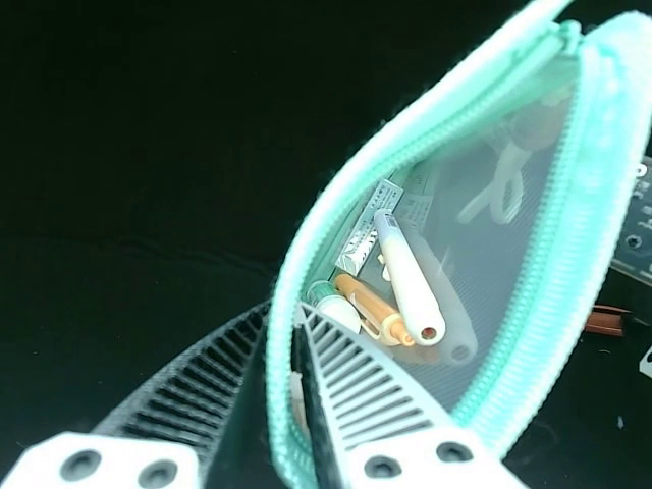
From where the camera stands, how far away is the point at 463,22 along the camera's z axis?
26.5cm

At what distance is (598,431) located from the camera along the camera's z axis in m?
0.246

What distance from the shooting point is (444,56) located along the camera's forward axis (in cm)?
26.6

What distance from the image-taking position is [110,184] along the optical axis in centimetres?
29.8

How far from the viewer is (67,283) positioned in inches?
11.87

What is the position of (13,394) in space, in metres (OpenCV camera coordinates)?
(-0.207, 0.099, 0.306)

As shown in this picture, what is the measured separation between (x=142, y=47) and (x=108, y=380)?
0.215 meters

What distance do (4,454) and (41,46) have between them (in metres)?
0.277

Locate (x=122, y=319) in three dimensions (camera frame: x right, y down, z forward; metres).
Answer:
(-0.129, 0.047, 0.294)

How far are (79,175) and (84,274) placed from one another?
0.065 metres

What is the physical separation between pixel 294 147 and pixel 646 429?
0.247 meters

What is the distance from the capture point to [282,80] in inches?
11.08

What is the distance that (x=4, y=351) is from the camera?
0.309m

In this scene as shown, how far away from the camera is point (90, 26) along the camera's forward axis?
305mm

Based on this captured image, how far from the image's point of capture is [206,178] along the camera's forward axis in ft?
0.942

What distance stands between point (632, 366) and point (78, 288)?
330mm

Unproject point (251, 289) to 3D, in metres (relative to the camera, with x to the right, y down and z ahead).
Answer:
(-0.046, 0.027, 0.280)

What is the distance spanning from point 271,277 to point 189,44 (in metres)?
0.157
